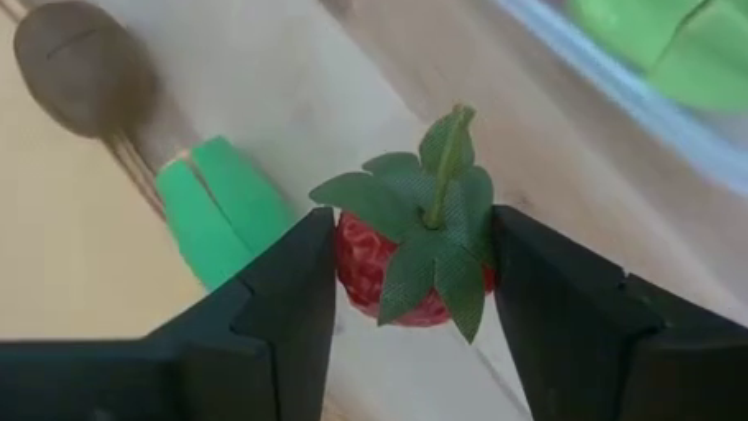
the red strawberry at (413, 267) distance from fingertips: 1.7 centimetres
